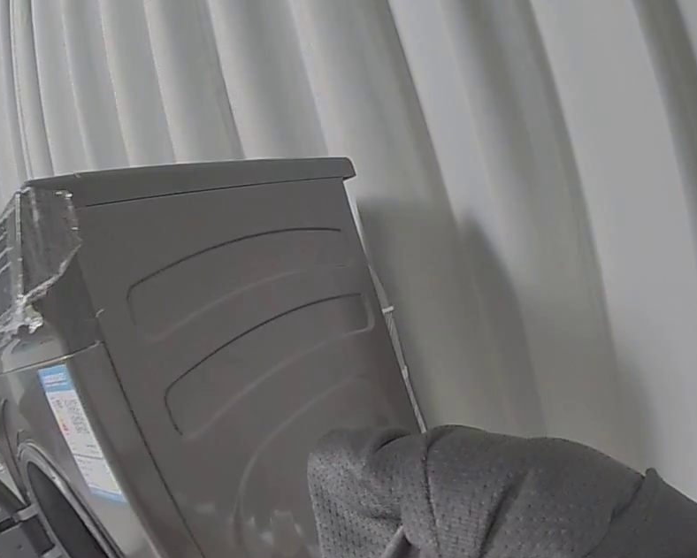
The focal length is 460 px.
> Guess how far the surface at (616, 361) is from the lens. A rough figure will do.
0.64 metres
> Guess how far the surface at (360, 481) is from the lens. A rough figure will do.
0.09 metres
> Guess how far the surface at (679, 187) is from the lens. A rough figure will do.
0.48 metres
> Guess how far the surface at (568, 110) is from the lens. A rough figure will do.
0.60 metres
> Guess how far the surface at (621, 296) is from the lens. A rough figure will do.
0.61 metres
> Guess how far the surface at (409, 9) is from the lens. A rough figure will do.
0.68 metres
